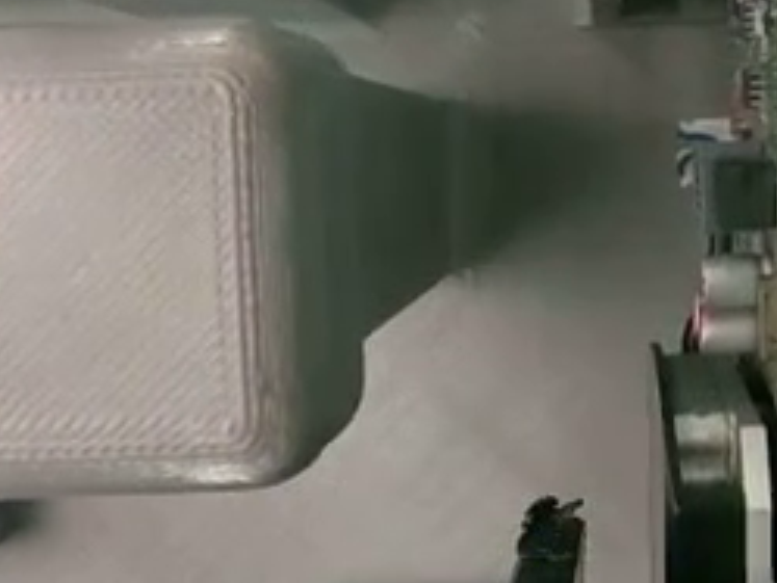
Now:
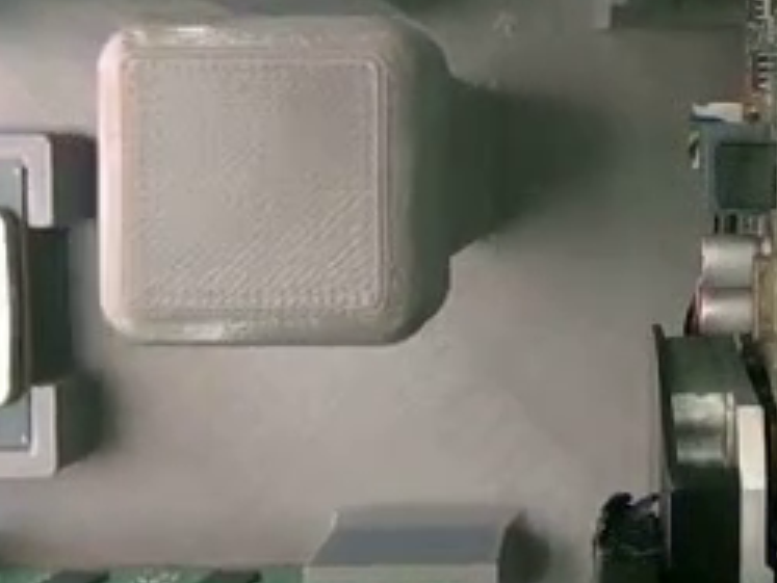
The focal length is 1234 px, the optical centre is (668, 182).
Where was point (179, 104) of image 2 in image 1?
out of view
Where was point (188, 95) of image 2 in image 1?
out of view
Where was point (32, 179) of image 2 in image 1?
out of view
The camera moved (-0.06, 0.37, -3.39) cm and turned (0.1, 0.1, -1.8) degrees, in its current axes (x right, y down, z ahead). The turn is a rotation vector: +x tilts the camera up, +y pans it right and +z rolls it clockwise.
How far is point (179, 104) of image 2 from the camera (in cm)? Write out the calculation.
Same point in image 1: out of view, so can't triangulate
Estimated depth ≈ 10.5 cm
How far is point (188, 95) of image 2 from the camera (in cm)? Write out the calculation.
Same point in image 1: out of view, so can't triangulate
Estimated depth ≈ 10.5 cm
